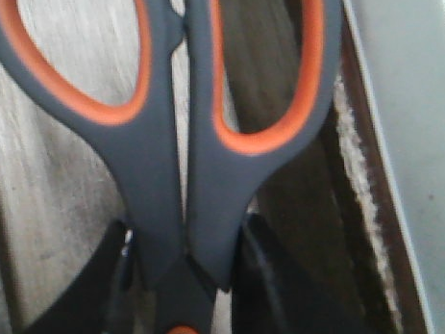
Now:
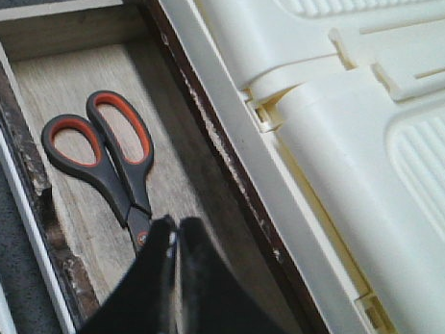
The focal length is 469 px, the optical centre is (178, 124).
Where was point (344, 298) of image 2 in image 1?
out of view
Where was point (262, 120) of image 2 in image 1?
out of view
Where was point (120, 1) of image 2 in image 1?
out of view
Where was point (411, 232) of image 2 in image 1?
out of view
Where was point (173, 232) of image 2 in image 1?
on the gripper
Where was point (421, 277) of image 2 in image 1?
out of view
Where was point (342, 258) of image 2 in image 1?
out of view
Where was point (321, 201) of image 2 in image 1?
out of view
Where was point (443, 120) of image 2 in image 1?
out of view
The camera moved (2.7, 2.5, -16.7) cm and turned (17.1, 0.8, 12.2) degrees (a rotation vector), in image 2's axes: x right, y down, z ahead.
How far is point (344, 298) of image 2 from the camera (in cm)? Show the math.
Same point in image 1: out of view, so can't triangulate
Depth by eye ≈ 23.6 cm
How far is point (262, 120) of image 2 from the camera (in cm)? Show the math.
Same point in image 1: out of view, so can't triangulate
Depth by eye ≈ 27.0 cm
